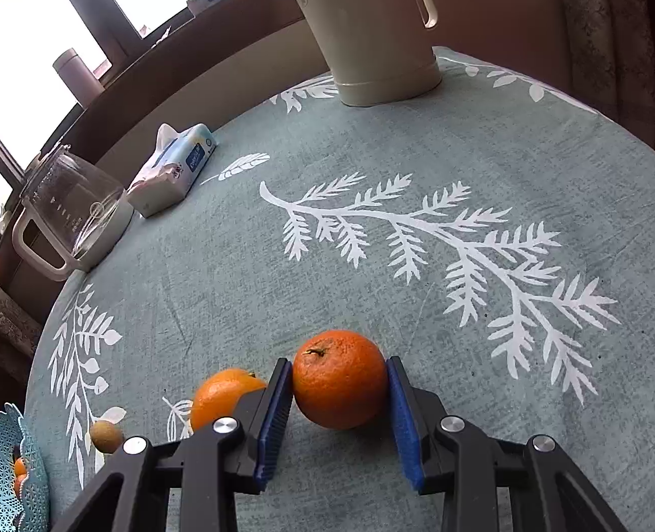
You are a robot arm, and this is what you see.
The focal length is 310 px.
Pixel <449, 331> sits 5 inches from the camera.
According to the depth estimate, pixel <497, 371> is 4 inches from the camera.
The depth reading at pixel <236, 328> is 7 inches.
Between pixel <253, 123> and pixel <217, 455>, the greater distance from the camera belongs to pixel <253, 123>.
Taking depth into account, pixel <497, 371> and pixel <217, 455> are 4 inches apart.
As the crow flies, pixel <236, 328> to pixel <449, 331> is 5 inches.
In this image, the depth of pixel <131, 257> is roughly 12 inches.
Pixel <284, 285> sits 7 inches from the camera.
